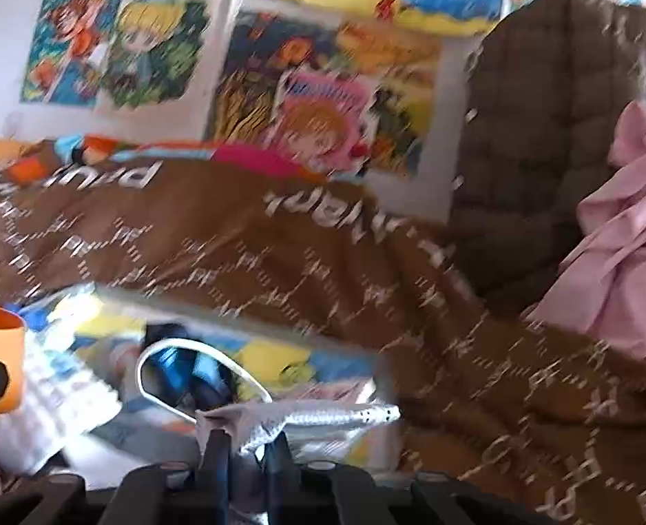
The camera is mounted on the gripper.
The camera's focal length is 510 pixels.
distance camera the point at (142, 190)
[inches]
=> 29.2 in
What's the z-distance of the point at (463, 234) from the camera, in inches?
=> 35.4 in
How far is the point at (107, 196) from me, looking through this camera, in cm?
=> 71.8 cm
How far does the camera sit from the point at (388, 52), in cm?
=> 119.1 cm
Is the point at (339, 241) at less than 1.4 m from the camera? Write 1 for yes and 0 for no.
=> 1
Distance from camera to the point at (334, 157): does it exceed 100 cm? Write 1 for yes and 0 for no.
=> 1
